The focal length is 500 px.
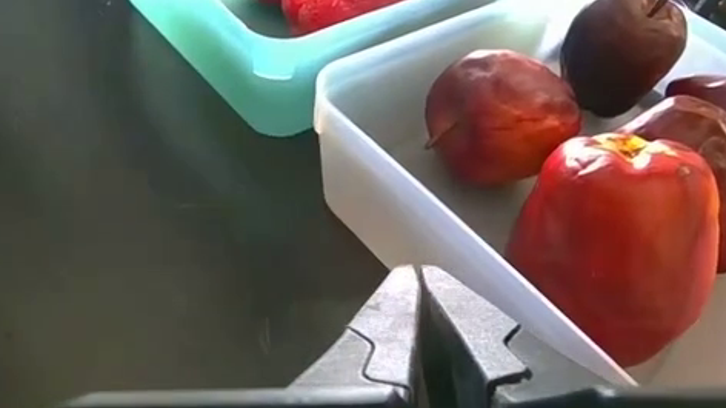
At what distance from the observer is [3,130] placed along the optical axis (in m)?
0.248

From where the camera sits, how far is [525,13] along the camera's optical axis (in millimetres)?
292

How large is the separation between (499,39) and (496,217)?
107mm

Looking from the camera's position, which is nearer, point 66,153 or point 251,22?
point 66,153

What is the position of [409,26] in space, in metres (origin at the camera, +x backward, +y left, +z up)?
(-0.264, -0.025, 0.094)

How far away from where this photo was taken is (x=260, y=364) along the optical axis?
0.193 m

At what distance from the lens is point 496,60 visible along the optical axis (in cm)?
24.4

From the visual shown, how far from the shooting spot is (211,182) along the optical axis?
246 mm

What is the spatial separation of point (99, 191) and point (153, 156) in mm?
31

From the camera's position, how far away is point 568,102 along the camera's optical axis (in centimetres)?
24.3

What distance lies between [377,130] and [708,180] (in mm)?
146

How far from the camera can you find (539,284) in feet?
0.600

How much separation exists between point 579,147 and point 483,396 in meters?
0.146

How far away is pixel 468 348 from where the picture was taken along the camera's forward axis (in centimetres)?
6.9

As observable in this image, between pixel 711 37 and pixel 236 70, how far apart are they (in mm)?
279

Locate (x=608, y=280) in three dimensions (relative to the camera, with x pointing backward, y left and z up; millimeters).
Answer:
(-166, -83, -26)

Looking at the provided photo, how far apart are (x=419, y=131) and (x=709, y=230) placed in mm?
159

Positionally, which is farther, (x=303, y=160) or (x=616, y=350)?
(x=303, y=160)

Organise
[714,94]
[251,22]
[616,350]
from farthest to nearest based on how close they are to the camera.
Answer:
1. [251,22]
2. [714,94]
3. [616,350]

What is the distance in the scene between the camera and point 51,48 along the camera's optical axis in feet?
0.956

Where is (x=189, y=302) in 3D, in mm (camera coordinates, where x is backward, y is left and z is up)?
(-205, 70, -40)

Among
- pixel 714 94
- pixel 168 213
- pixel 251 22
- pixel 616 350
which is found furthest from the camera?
pixel 251 22

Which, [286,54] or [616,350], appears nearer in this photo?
[616,350]
